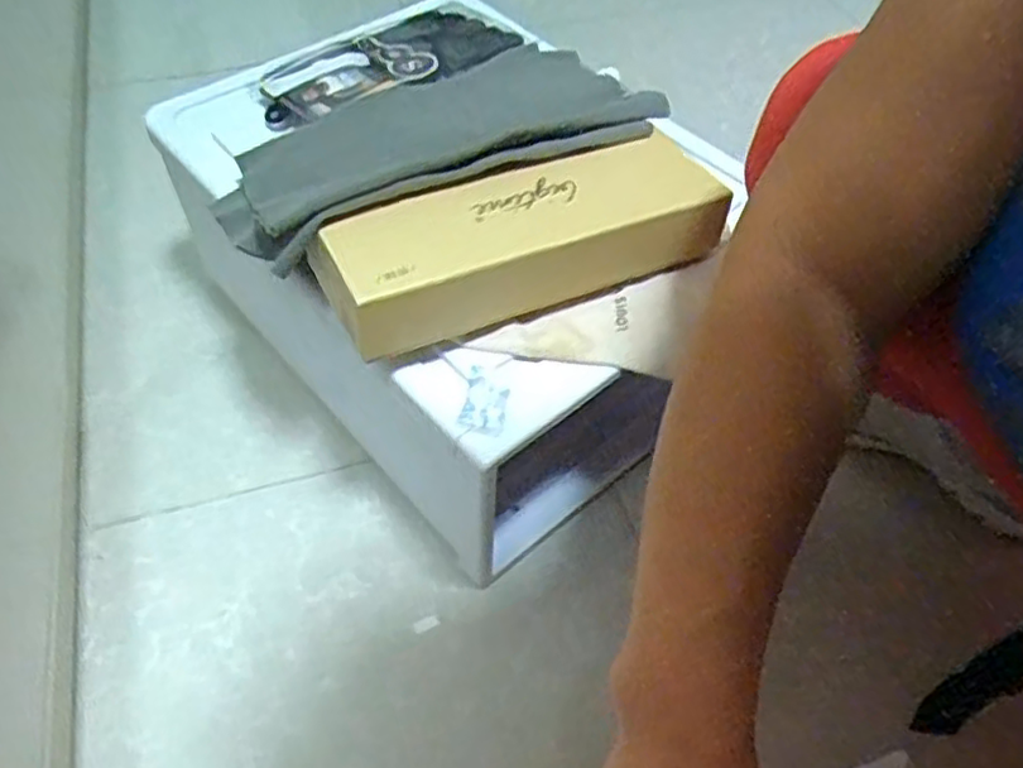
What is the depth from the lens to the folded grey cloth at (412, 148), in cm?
54.3
